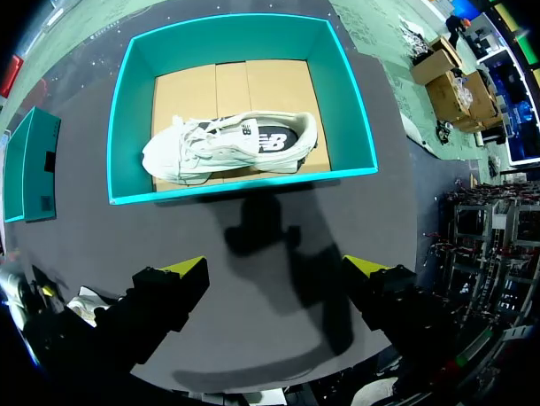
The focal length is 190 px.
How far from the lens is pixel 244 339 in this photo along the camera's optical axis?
34.8cm

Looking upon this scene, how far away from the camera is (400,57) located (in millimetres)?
1288

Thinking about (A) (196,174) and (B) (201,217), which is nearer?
(A) (196,174)

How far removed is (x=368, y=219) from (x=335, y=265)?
12.7cm

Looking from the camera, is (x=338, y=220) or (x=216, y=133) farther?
(x=338, y=220)

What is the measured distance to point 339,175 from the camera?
219 mm

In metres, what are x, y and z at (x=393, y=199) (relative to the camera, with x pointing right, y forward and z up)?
(0.305, 0.393, 0.006)

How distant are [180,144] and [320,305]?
41.8 cm

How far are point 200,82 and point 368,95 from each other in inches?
16.13

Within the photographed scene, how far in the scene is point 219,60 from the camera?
0.306 metres

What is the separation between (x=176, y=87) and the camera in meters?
0.306

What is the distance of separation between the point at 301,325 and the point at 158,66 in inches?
25.90

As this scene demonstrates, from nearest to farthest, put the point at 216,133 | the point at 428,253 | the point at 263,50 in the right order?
the point at 216,133 → the point at 263,50 → the point at 428,253

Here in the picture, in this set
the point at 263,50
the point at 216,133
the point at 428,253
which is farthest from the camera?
the point at 428,253

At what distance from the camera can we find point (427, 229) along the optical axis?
1.342 metres

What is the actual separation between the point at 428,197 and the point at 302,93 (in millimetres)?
1766

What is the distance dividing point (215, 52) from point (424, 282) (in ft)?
7.752

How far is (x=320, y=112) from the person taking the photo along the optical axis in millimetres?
347

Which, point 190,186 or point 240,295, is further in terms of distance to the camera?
point 240,295

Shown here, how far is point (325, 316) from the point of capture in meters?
0.374

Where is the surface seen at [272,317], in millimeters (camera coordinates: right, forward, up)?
(3, 356, -252)

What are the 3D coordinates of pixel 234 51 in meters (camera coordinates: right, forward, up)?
(-0.077, 0.288, 0.308)

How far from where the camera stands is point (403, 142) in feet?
1.303
